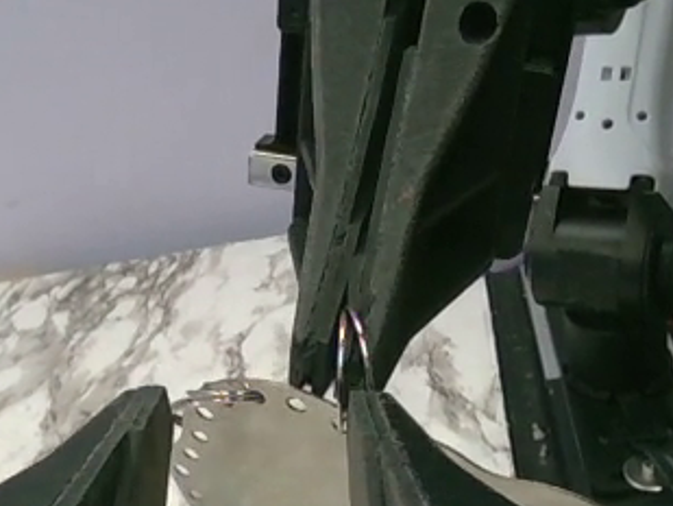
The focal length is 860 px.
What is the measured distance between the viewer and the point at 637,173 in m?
0.48

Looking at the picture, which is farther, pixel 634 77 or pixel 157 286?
pixel 157 286

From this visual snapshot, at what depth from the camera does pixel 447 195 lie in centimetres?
19.3

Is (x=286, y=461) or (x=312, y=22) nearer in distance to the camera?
(x=286, y=461)

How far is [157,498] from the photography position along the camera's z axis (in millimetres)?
130

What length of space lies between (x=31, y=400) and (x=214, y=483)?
0.59 meters

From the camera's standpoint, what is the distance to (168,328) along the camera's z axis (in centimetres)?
74.5

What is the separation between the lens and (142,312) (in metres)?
0.78

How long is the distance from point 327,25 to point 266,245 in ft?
2.13

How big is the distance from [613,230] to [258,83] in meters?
0.42

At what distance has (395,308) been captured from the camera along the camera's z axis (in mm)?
171

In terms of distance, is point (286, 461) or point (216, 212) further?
point (216, 212)

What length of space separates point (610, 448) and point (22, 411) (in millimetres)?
460

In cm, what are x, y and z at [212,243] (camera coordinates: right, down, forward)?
(-13.0, -0.9, 88.7)

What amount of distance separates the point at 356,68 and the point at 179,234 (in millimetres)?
722

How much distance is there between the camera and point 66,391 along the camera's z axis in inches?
27.61

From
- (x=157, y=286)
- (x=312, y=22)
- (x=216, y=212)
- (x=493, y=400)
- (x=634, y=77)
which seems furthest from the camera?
(x=216, y=212)

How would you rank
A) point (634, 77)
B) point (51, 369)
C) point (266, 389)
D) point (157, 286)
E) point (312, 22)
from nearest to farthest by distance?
point (266, 389) → point (312, 22) → point (634, 77) → point (51, 369) → point (157, 286)

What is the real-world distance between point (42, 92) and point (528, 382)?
0.52m

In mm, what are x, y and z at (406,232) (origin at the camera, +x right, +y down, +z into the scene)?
(13, -4, 169)

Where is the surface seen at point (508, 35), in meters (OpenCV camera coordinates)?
(0.037, -0.047, 0.190)

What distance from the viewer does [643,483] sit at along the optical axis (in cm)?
49.4

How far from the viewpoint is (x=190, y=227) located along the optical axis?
0.88 metres
